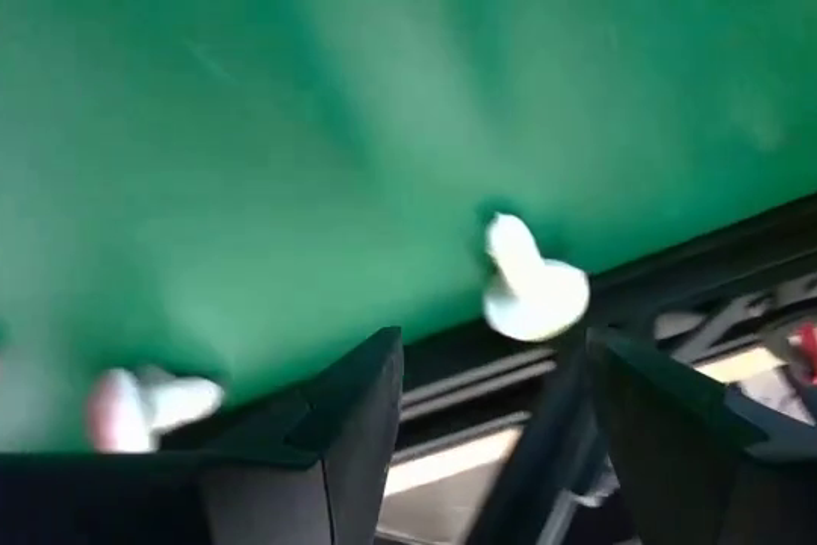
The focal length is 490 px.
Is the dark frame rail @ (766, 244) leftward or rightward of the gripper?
right
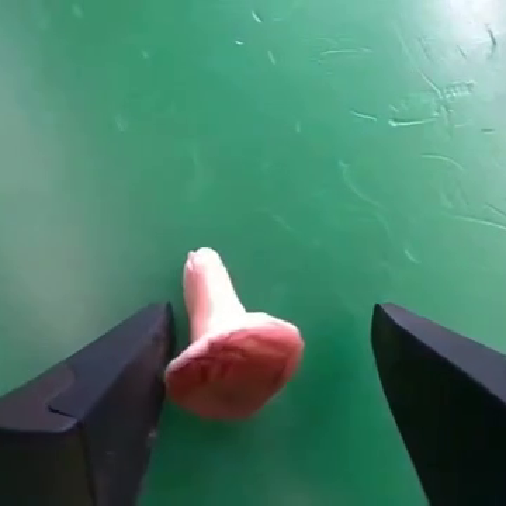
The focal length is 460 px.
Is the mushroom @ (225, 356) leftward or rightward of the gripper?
left
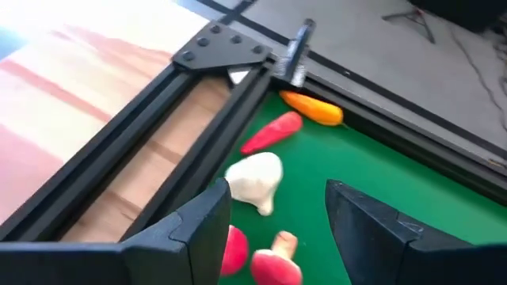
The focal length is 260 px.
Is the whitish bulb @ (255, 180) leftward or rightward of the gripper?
left
